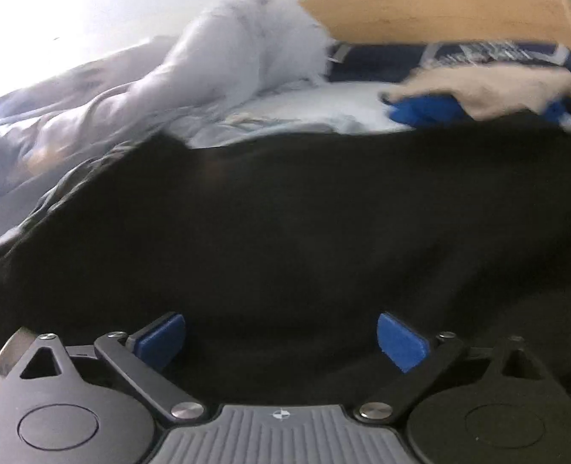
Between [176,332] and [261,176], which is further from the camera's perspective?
[261,176]

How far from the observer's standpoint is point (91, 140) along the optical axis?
0.515 m

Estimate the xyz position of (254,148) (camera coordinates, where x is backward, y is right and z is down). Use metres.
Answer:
(-0.265, -0.026, -0.071)

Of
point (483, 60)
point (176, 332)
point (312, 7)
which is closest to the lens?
point (176, 332)

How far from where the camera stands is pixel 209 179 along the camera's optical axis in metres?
0.241

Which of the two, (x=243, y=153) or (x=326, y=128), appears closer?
(x=243, y=153)

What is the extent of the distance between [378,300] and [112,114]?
612 millimetres

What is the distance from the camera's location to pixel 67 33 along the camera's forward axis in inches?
32.93

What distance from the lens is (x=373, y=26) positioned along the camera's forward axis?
1093 millimetres

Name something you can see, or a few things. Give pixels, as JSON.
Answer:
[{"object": "rumpled duvet", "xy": [19, 143]}, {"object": "black garment", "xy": [315, 215]}, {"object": "bed", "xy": [295, 101]}]

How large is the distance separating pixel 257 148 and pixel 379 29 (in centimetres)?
119.4

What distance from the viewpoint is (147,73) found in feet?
2.503

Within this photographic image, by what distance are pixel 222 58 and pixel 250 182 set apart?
0.651 meters

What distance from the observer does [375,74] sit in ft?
3.088

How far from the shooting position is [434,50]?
2.587 feet

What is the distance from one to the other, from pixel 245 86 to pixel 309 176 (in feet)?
2.357

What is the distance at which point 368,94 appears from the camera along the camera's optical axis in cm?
72.4

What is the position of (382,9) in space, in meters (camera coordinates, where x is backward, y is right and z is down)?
(-1.017, 0.393, -0.910)
